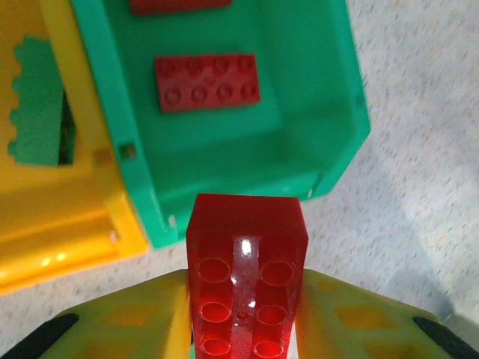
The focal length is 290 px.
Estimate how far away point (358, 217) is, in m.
0.244
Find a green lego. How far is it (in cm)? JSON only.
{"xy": [37, 112], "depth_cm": 14.3}
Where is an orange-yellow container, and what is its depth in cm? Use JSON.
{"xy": [67, 217], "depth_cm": 17.5}
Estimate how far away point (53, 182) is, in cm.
17.4
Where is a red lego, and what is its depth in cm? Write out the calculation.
Location: (247, 232)
Edge pixels: (188, 276), (302, 276)
Apparent span = 302 - 188 = 114 px
Physical span: about 3.1 cm
Distance = focal length * physical span / apparent span = 290 * 3.1 / 114 = 7.9 cm
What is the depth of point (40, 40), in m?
0.141
